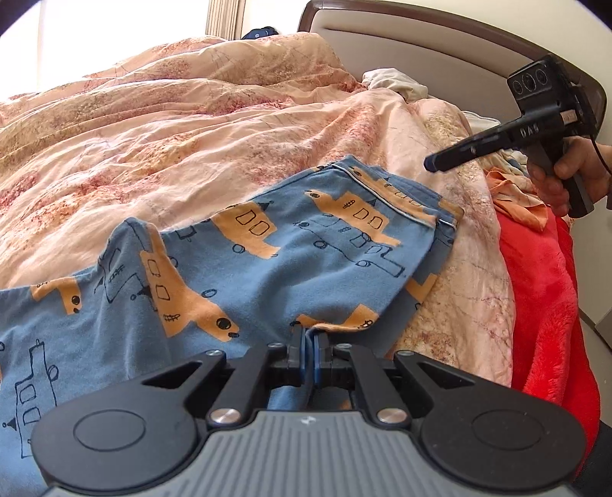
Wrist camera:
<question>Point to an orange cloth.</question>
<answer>column 513, row 190</answer>
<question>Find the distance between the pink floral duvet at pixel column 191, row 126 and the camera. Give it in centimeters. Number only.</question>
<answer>36.1</answer>
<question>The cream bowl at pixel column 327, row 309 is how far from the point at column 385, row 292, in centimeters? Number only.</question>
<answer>Not in this picture.</answer>
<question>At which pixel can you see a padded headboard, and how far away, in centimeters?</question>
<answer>column 420, row 41, 99.1 cm</answer>
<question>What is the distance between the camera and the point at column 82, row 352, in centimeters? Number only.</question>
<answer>12.4</answer>
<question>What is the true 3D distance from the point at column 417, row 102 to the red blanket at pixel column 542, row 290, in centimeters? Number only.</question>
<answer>63.5</answer>
